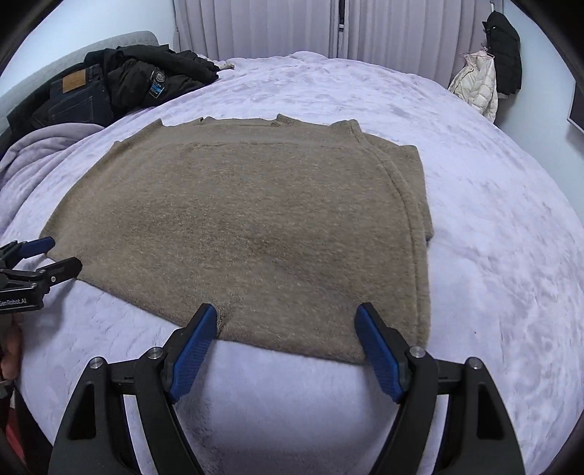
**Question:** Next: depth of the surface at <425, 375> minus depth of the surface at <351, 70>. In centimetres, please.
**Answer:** -58.0 cm

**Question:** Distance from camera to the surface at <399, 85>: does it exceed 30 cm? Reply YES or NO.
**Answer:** YES

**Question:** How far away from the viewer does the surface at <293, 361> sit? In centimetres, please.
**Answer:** 10.1 cm

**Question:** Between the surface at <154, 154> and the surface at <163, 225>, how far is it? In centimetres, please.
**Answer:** 15.1 cm

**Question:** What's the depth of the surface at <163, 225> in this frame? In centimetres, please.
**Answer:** 15.7 cm

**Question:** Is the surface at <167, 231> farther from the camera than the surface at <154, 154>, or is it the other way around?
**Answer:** The surface at <154, 154>

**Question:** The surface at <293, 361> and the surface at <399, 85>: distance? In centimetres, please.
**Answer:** 79.2 cm

